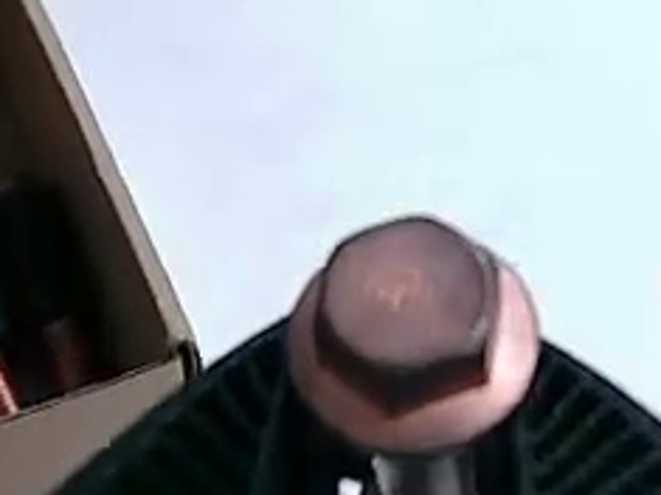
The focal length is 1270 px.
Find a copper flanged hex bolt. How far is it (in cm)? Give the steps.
Position in the image: (417, 327)
Edge pixels: (290, 337), (508, 414)
Apparent span = √((508 − 290)² + (414 − 337)²) = 231 px
True span ≈ 2.1 cm
Distance = focal length × true span ÷ apparent span = 1270 × 2.1 ÷ 231 = 11.5 cm
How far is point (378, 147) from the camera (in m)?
0.38
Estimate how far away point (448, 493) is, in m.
0.12
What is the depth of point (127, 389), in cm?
25.6
